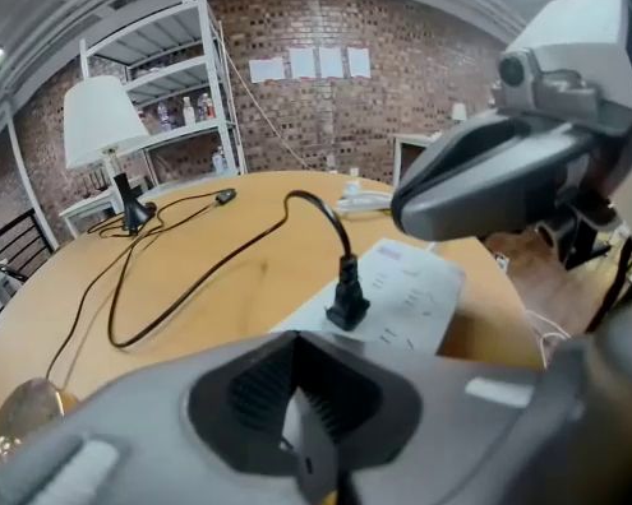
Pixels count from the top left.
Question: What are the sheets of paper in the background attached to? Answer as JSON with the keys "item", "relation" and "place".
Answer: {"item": "sheets of paper", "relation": "on", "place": "brick wall"}

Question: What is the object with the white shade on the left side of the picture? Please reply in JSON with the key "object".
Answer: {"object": "table lamp"}

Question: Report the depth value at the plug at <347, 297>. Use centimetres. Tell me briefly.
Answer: The depth is 10.6 cm.

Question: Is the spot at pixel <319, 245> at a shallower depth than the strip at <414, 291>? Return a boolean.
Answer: false

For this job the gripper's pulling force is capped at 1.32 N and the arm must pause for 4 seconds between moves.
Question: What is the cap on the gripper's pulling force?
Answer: It's capped at 1.32 N.

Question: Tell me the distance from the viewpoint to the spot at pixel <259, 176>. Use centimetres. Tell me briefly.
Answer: The depth is 58.7 cm.

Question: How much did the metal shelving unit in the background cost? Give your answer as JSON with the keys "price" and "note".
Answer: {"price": null, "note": "The photo can't show what the shelving unit cost."}

